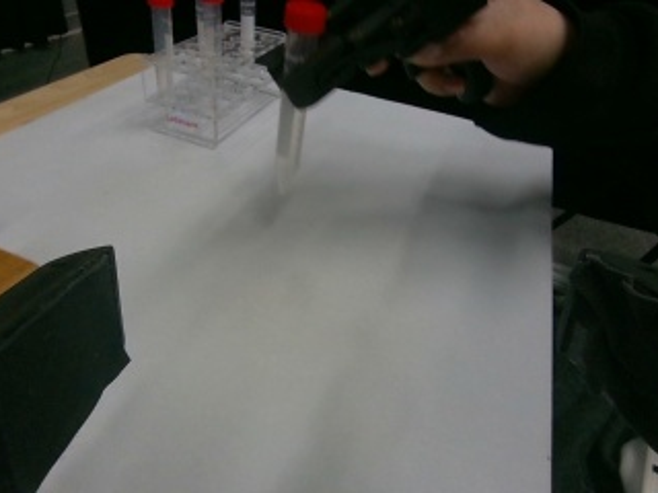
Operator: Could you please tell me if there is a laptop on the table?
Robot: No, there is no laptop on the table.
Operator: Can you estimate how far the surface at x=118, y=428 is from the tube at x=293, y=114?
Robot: 20 centimeters
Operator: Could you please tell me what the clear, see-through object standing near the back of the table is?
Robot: It is a clear plastic rack holding tubes.
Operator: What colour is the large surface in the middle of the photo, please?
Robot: White or light grey
